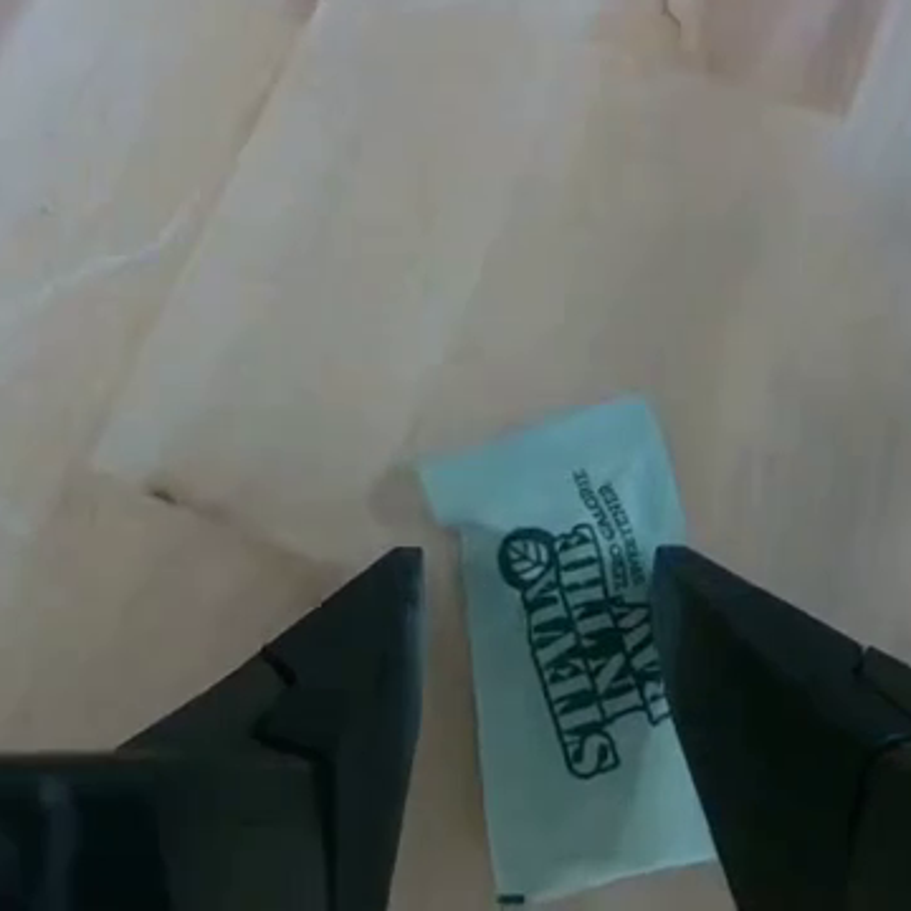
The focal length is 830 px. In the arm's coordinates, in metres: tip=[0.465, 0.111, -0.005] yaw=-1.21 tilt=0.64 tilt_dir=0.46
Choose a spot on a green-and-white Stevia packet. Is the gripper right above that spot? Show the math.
Green-and-white Stevia packet: at (560, 502)
Going straight down, the gripper lands at: (558, 591)
Gap right in the image ≈ 0.000 m
Gap up in the image ≈ 0.012 m
Image right, in the arm's axes = (cos(yaw), sin(yaw)) = (cos(-1.21), sin(-1.21)) = (0.353, -0.936)
Image up, in the arm's axes = (-sin(yaw), cos(yaw)) = (0.936, 0.353)
Move = gap right * image right + gap up * image up = 0.000 * (0.353, -0.936) + 0.012 * (0.936, 0.353) = (0.011, 0.004) m
Goal = tip + move = (0.465, 0.111) + (0.011, 0.004) = (0.476, 0.115) m
Distance to move = sqrt(0.011^2 + 0.004^2) = 0.012 m
Lined up (within 0.02 m)? 0.012 < 0.02, so yes
